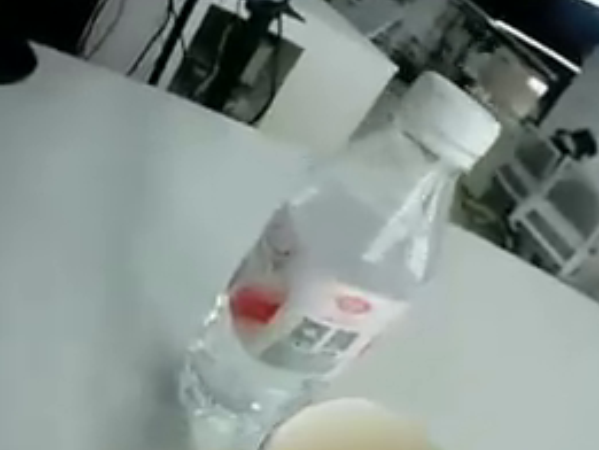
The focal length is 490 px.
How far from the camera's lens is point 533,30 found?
4396mm

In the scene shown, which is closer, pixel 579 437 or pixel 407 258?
pixel 407 258

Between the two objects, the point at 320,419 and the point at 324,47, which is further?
the point at 324,47

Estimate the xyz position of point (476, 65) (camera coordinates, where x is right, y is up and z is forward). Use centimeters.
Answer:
(188.1, 167.0, 471.0)

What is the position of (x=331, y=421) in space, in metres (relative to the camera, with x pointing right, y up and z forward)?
(0.010, -0.056, 0.132)

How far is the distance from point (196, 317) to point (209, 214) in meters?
0.104

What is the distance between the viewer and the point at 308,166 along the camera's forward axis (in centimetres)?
51.7

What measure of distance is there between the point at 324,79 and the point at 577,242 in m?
1.757

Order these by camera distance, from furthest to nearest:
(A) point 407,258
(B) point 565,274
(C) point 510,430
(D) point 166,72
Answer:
1. (B) point 565,274
2. (D) point 166,72
3. (C) point 510,430
4. (A) point 407,258

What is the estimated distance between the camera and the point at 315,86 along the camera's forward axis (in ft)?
6.161

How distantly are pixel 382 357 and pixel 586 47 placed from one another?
17.497ft

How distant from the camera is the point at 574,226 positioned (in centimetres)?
257.2

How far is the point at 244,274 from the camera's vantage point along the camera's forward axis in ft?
0.601

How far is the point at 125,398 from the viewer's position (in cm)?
19.8

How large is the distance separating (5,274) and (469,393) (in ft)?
1.103

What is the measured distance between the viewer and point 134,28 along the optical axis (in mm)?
1357

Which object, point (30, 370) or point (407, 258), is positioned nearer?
point (407, 258)

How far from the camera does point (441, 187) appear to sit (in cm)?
15.4

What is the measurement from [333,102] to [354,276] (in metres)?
1.833

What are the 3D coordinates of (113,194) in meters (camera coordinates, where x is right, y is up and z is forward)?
(-0.121, 0.021, 0.303)

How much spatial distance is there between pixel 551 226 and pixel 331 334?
281.7 cm

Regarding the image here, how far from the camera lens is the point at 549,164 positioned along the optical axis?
293.2 centimetres

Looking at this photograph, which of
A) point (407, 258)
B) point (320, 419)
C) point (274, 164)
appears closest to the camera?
point (320, 419)
